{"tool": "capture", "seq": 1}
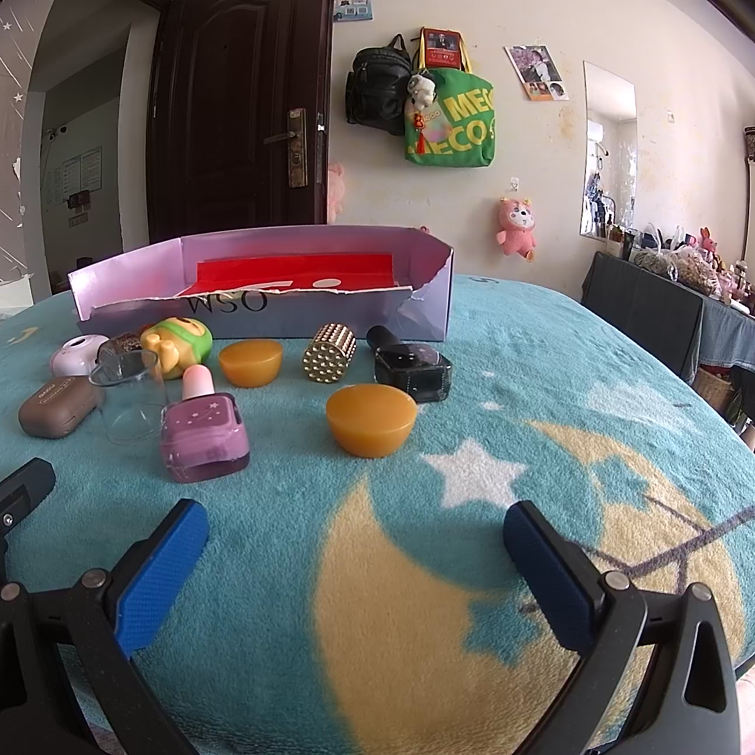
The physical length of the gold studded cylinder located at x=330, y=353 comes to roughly 0.036 m.
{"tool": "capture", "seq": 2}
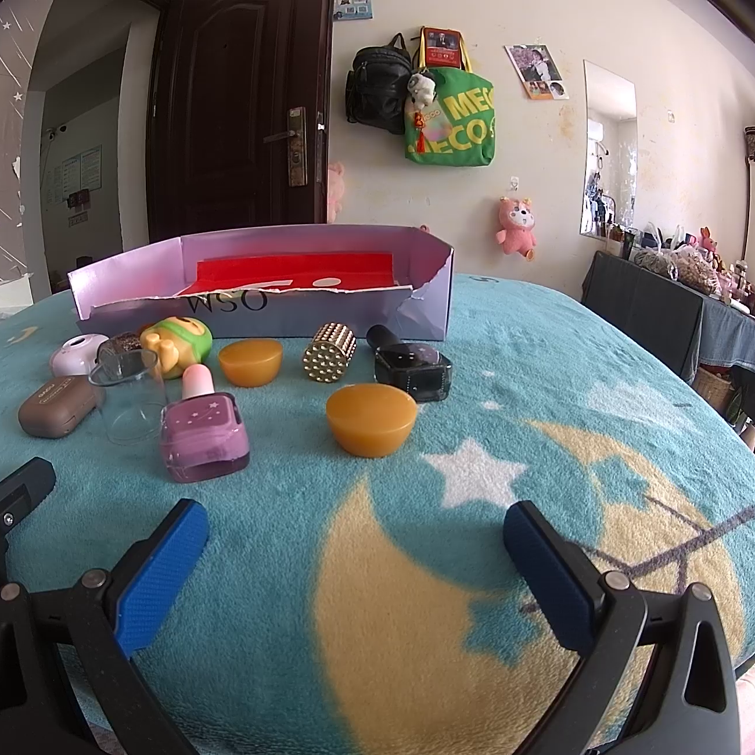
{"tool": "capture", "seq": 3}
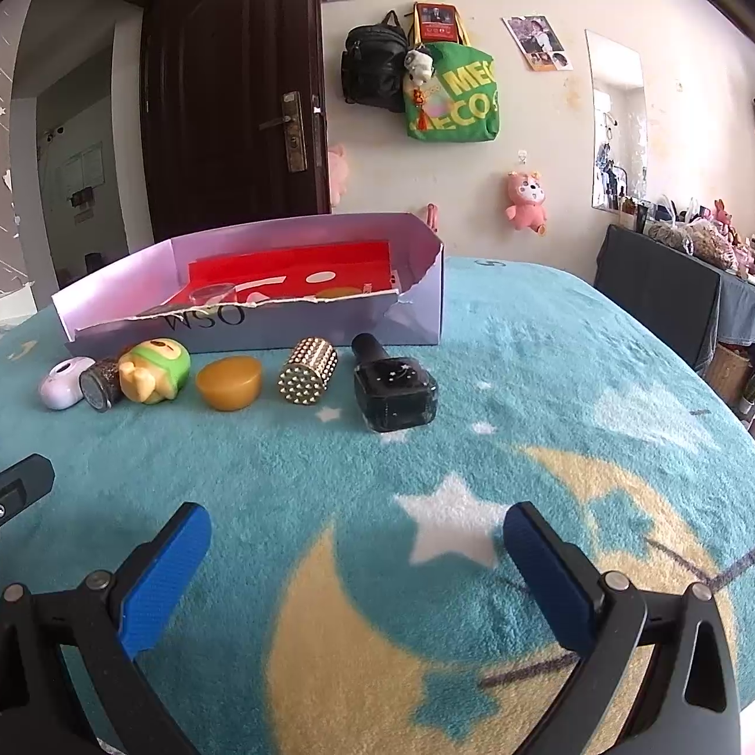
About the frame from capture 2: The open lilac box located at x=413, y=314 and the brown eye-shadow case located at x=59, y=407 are 0.221 m apart.
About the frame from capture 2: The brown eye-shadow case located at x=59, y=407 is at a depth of 0.136 m.
